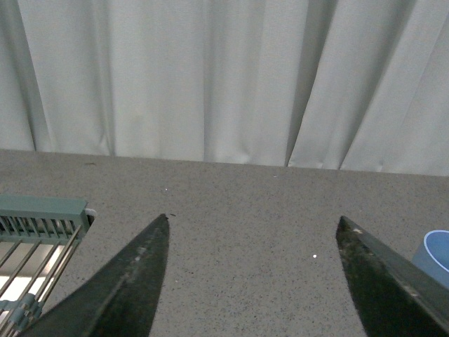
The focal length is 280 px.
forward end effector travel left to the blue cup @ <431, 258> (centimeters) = 13.4
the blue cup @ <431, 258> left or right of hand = right
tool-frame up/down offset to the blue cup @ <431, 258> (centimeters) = down 15.9
